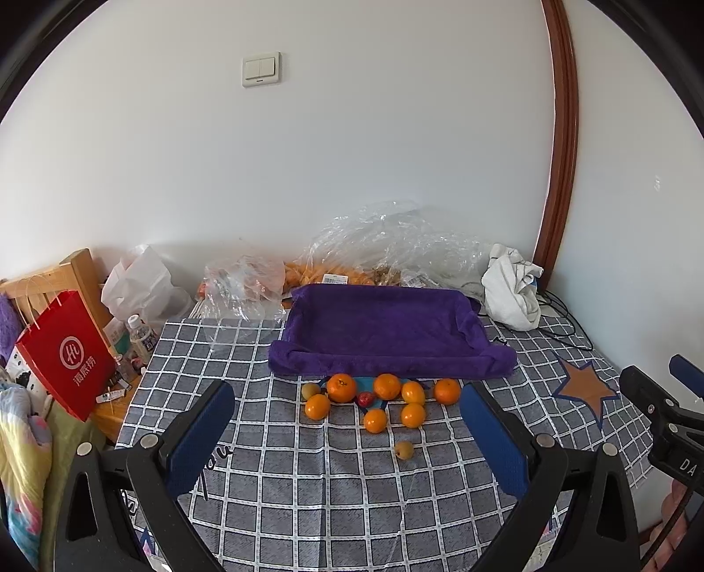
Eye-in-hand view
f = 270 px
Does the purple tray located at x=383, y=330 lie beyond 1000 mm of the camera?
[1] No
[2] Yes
1
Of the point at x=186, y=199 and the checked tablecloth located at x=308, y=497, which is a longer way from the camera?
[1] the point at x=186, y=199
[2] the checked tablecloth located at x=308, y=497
1
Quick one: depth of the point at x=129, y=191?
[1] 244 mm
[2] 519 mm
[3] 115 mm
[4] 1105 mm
2
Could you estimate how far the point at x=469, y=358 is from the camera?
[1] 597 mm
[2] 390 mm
2
